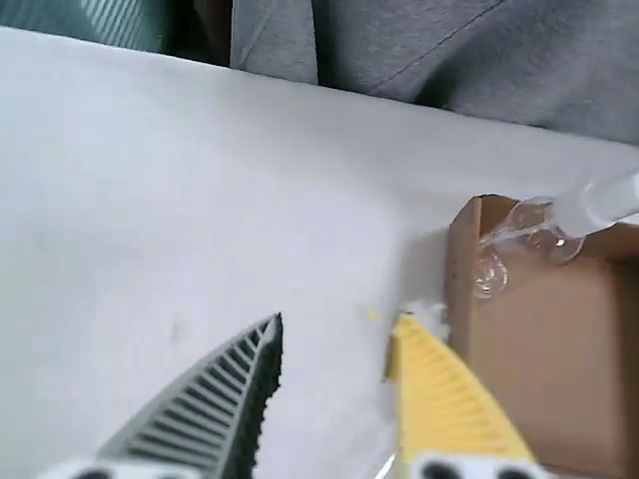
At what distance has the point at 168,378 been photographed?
1.020 feet

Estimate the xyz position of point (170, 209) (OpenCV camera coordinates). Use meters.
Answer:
(-0.119, -0.024, 0.355)

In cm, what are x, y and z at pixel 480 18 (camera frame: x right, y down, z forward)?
(11.2, -15.5, 31.8)

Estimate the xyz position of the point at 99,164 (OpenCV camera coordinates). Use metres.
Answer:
(-0.180, -0.061, 0.366)

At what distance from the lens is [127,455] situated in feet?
0.248

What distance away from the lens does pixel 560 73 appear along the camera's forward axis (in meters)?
0.346

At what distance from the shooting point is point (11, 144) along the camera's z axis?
36.9cm

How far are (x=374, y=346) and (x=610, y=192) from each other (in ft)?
0.571

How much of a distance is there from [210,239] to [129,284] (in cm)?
6.7

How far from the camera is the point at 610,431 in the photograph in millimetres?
307

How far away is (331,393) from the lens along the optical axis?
1.015 feet

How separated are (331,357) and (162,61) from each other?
297 mm

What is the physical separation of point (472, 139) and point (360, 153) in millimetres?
98

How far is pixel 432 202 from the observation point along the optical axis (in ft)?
1.199

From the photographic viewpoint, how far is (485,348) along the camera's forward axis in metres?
0.323

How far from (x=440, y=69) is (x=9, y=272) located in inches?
14.43

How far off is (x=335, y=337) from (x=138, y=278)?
15.2cm

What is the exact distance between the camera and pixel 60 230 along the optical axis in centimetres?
34.6
